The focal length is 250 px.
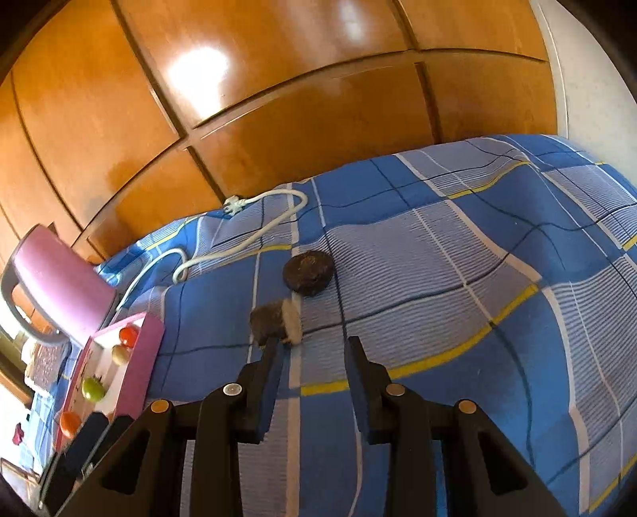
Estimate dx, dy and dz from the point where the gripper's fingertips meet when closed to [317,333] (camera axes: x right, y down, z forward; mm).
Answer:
(2, 4, 42)

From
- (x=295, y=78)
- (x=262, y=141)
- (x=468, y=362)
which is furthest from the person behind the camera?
(x=262, y=141)

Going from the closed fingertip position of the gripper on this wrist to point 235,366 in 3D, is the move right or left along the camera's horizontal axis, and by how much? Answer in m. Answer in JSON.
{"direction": "left", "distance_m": 0.061}

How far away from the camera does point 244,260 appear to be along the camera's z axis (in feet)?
0.846

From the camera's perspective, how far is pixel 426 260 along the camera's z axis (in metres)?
0.176

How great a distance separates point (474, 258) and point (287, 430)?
178 mm

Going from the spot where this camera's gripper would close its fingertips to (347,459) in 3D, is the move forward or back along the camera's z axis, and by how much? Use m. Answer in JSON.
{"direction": "back", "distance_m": 0.027}

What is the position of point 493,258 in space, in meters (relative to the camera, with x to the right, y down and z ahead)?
(0.138, -0.014, 0.150)

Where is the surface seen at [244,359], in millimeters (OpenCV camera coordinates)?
(-53, 63, 176)

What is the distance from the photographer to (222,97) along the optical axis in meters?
0.273

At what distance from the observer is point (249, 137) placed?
323 millimetres

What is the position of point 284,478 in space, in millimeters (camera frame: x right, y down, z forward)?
(-16, 113, 103)

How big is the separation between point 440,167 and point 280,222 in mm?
217

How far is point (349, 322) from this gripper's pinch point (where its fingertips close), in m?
0.046

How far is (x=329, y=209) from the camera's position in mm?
270

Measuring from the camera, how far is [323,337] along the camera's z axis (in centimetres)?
16.7

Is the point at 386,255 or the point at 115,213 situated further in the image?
the point at 115,213

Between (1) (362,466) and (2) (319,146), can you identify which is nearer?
(1) (362,466)

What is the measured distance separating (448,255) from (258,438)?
17.8cm

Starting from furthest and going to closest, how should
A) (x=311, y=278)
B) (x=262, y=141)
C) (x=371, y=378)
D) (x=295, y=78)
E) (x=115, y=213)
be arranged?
(x=115, y=213), (x=262, y=141), (x=295, y=78), (x=311, y=278), (x=371, y=378)

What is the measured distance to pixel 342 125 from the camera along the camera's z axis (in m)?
0.318

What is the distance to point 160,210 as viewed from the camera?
1.274ft

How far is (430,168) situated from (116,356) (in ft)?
1.463

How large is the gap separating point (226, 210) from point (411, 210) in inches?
11.63

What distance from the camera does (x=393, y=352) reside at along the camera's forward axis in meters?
0.138

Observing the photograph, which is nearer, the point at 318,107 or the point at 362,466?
the point at 362,466

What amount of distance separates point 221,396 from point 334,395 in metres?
0.081
